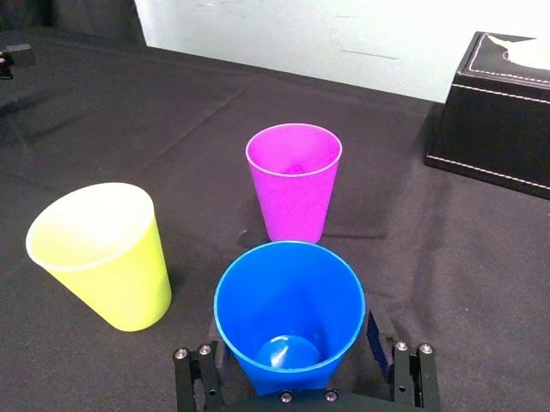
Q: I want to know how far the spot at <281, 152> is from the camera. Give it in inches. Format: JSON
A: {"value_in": 10.2}
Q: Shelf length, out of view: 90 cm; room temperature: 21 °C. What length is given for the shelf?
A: 90 cm
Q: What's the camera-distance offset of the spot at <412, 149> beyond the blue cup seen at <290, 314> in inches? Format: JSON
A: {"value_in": 6.6}
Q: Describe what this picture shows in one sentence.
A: A black gripper reaches toward a blue cup on a surface covered in dark cloth, with a yellow cup, a pink cup and a black tissue box nearby.
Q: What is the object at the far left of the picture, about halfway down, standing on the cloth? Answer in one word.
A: Cup
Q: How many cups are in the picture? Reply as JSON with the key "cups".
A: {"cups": 3}
